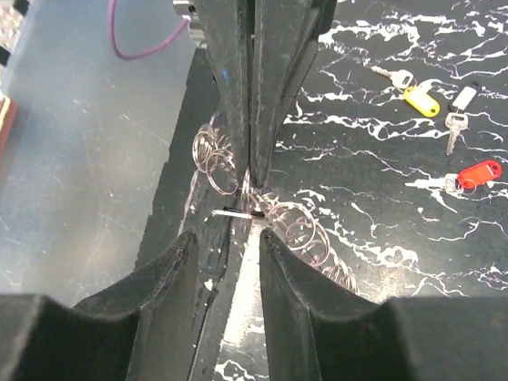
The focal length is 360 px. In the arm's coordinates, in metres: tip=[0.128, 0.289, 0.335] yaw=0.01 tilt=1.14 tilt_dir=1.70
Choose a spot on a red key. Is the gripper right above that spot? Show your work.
Red key: pixel (472, 177)
Spot straight below the gripper: (292, 268)
Offset right in the picture ≈ 0.214 m
Offset up in the picture ≈ 0.103 m
Picture right, in the arm's axes = (cos(yaw), sin(yaw)) = (cos(0.01), sin(0.01)) = (1.000, 0.010)
Picture up, in the arm's axes = (-sin(yaw), cos(yaw)) = (-0.010, 1.000)
Move = offset right × picture right + offset up × picture up = 0.214 × (1.000, 0.010) + 0.103 × (-0.010, 1.000) = (0.213, 0.105) m
New position = tip + move = (0.128, 0.289) + (0.213, 0.105) = (0.341, 0.394) m
Length of the move = √(0.213² + 0.105²) = 0.237 m
Lined up (within 0.02 m)? 0.237 ≥ 0.02, so no
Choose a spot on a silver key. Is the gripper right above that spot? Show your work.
Silver key: pixel (456, 121)
Spot straight below the gripper: (292, 268)
Offset right in the picture ≈ 0.207 m
Offset up in the picture ≈ 0.175 m
Picture right, in the arm's axes = (cos(yaw), sin(yaw)) = (cos(0.01), sin(0.01)) = (1.000, 0.010)
Picture up, in the arm's axes = (-sin(yaw), cos(yaw)) = (-0.010, 1.000)
Move = offset right × picture right + offset up × picture up = 0.207 × (1.000, 0.010) + 0.175 × (-0.010, 1.000) = (0.205, 0.177) m
New position = tip + move = (0.128, 0.289) + (0.205, 0.177) = (0.333, 0.466) m
Length of the move = √(0.205² + 0.177²) = 0.271 m
Lined up (within 0.02 m)? 0.271 ≥ 0.02, so no
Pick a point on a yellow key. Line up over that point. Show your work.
Yellow key: pixel (418, 98)
Spot straight below the gripper: (292, 268)
Offset right in the picture ≈ 0.167 m
Offset up in the picture ≈ 0.208 m
Picture right, in the arm's axes = (cos(yaw), sin(yaw)) = (cos(0.01), sin(0.01)) = (1.000, 0.010)
Picture up, in the arm's axes = (-sin(yaw), cos(yaw)) = (-0.010, 1.000)
Move = offset right × picture right + offset up × picture up = 0.167 × (1.000, 0.010) + 0.208 × (-0.010, 1.000) = (0.165, 0.210) m
New position = tip + move = (0.128, 0.289) + (0.165, 0.210) = (0.293, 0.499) m
Length of the move = √(0.165² + 0.210²) = 0.267 m
Lined up before the move (within 0.02 m)? 0.267 ≥ 0.02, so no
